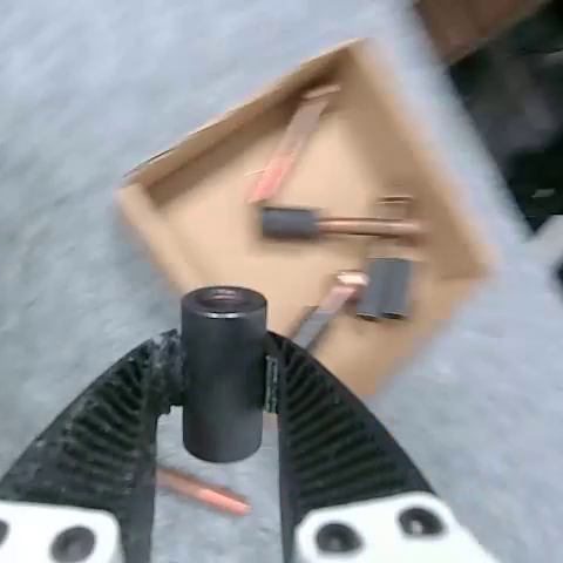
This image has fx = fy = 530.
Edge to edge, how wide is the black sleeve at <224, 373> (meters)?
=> 0.020 m
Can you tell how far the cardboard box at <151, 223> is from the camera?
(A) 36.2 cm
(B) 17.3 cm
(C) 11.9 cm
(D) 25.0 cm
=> D
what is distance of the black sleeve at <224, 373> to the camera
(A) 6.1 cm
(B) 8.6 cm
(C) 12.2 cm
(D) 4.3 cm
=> C
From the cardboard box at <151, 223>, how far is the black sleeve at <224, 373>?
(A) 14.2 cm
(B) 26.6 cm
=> A
